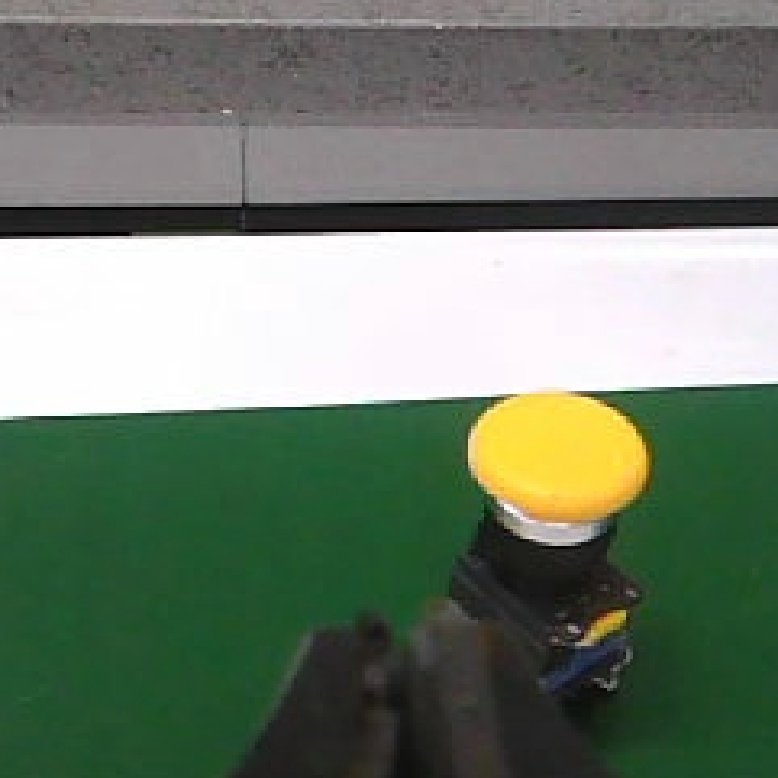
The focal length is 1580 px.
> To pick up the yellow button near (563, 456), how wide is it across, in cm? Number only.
3.7
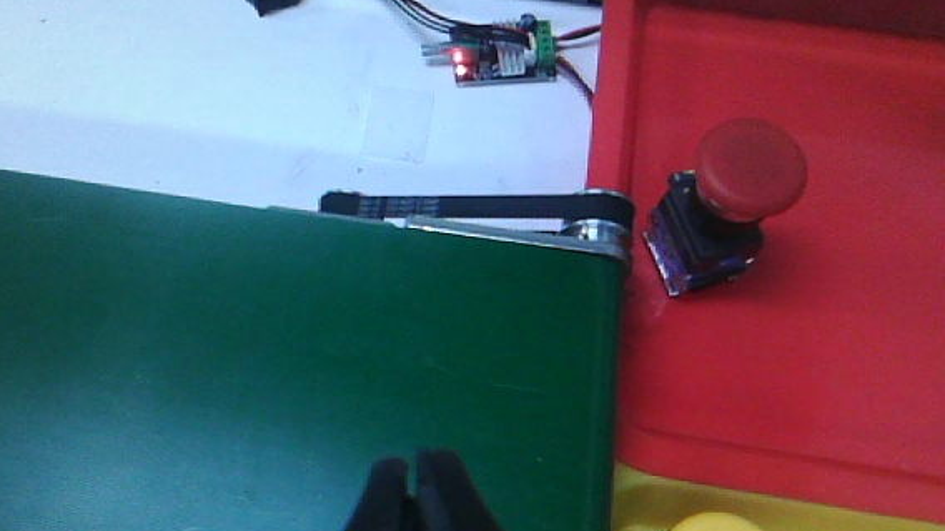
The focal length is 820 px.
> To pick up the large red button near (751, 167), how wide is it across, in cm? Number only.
3.6
